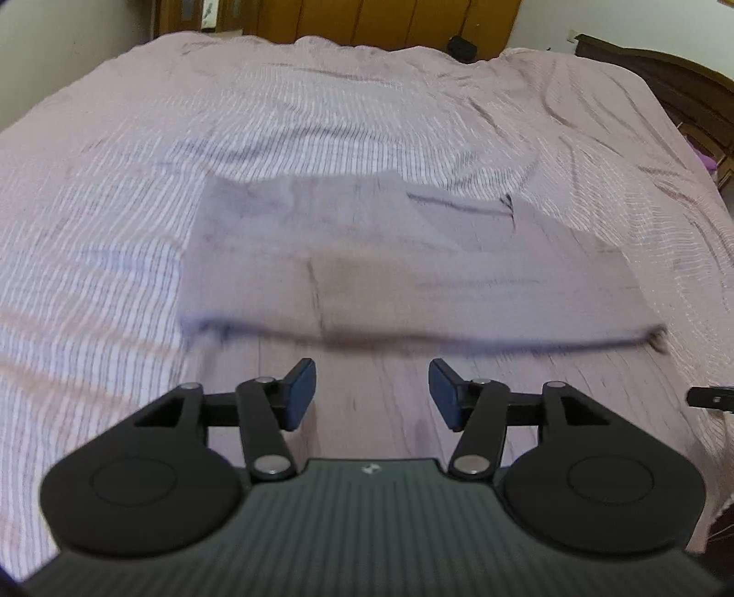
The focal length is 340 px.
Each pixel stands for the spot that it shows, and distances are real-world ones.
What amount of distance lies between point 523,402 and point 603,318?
0.327 meters

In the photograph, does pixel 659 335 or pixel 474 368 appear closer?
pixel 474 368

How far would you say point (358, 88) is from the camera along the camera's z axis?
2.237ft

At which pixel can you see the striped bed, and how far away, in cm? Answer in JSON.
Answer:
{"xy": [114, 220], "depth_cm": 24.7}

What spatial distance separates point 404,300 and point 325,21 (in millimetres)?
2715

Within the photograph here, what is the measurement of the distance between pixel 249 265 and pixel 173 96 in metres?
0.489

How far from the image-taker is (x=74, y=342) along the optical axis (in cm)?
17.1

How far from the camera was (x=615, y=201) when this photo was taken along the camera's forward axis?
556mm

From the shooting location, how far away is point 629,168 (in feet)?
2.137

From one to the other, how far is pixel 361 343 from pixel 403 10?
2839 millimetres

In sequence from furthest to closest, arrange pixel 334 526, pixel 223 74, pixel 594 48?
pixel 594 48
pixel 223 74
pixel 334 526

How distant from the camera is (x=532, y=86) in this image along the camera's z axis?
41.67 inches

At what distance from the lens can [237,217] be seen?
0.293m

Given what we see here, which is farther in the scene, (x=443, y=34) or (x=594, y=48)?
(x=443, y=34)

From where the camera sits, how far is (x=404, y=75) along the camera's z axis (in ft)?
3.024

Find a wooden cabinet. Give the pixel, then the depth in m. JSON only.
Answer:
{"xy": [390, 20], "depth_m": 2.044}

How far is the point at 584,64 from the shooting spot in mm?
957

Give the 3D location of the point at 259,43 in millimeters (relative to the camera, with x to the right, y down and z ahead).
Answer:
(-410, -927, 983)

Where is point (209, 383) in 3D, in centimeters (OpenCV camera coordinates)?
(-9.7, 5.3, 19.0)
